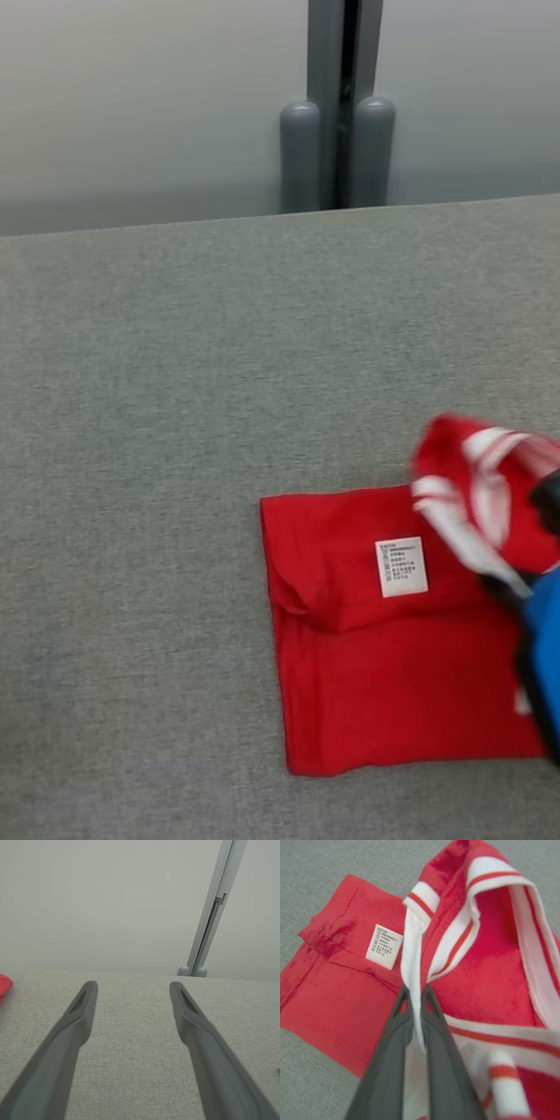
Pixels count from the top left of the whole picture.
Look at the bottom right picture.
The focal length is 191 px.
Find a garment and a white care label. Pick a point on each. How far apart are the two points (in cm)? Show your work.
Garment: at (333, 995), depth ≈ 16.8 cm
White care label: at (384, 945), depth ≈ 16.4 cm
Offset in the image plane ≈ 6.3 cm
Depth offset = 16.8 − 16.4 = 0.4 cm
Total distance = √(offset in the image plane² + depth offset²) = √(6.3² + 0.4²) = 6.3 cm
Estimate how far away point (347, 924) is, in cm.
17.1
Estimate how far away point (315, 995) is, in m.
0.17
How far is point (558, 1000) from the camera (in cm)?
16.0
